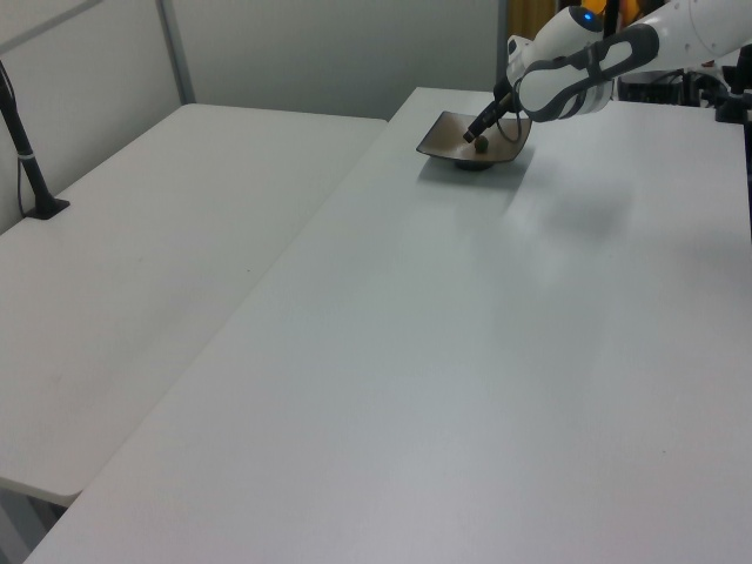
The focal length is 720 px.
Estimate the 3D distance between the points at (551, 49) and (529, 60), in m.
0.055
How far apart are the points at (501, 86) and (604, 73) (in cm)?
29.6
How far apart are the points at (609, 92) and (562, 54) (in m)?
0.106
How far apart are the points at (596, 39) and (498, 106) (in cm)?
23.4
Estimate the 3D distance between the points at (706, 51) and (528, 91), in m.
0.280
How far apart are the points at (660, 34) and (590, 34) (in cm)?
18.0
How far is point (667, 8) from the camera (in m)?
1.063
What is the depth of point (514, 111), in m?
1.408
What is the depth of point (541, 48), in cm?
127.8
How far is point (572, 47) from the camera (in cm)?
124.5
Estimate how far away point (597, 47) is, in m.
1.121
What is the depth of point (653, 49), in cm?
107.0
